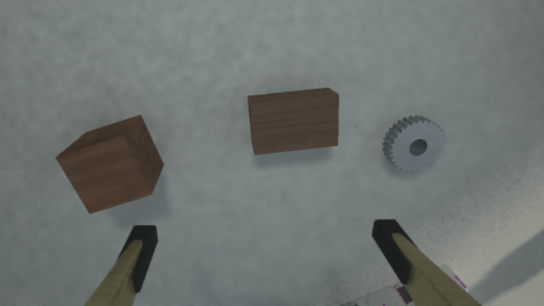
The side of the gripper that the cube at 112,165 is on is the left.
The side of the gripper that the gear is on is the right.
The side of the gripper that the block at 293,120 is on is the right.
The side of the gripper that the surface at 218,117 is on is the left.
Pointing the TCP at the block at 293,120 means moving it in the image up.
